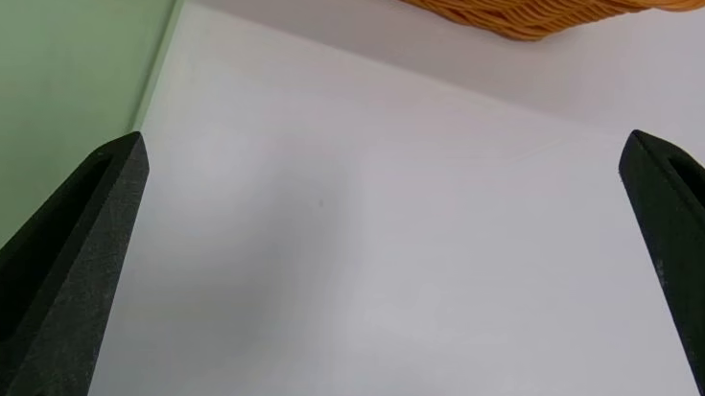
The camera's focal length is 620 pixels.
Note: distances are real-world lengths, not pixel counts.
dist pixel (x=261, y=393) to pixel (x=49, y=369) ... 0.17 m
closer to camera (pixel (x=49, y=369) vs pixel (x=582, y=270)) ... pixel (x=49, y=369)
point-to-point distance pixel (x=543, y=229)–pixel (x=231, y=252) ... 0.15 m
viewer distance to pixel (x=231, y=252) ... 0.25 m
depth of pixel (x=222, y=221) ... 0.25 m
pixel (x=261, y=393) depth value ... 0.24 m
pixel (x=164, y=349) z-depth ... 0.23 m
